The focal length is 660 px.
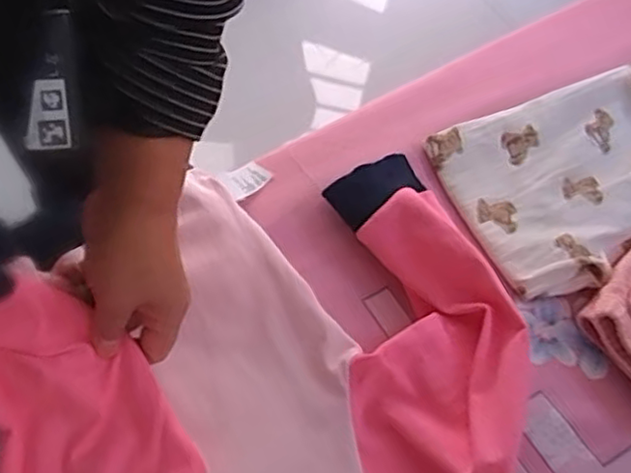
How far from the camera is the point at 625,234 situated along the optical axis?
1.645 ft

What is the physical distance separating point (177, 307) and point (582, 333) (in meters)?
0.279

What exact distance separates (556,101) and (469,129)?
0.269 ft

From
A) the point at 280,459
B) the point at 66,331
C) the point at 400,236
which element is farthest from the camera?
the point at 400,236

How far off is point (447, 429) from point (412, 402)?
0.026 metres

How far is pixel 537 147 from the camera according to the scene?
1.732 ft

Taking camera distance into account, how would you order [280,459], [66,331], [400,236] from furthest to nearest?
[400,236]
[280,459]
[66,331]

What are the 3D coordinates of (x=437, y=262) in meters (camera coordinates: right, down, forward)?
(0.081, 0.016, 0.447)

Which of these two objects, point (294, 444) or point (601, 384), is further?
point (601, 384)

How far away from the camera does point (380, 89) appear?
6.134 ft

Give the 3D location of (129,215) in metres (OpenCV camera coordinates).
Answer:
(-0.100, -0.011, 0.350)

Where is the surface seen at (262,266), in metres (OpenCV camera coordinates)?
(-0.037, 0.020, 0.449)

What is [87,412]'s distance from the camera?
0.377 m

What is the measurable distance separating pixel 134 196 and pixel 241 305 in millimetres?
127

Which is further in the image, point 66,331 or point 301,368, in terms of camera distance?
point 301,368

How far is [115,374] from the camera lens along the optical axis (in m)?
0.393

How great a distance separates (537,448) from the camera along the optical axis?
0.434 m

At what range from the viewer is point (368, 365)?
0.423 m

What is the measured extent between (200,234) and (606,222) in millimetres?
300

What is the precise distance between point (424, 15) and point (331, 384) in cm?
145.8

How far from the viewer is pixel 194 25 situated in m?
0.321

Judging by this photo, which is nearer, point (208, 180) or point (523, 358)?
point (523, 358)

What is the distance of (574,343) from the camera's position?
1.540 ft
